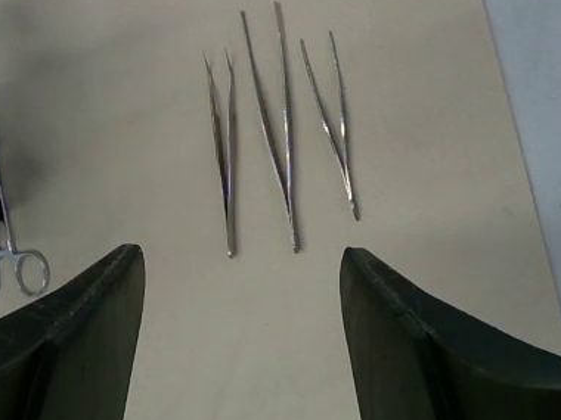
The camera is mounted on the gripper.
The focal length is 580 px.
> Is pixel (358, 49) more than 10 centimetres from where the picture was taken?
Yep.
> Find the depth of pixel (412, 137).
30.4 centimetres.
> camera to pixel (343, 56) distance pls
31.1 centimetres.
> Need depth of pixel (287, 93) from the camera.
32.0 centimetres.
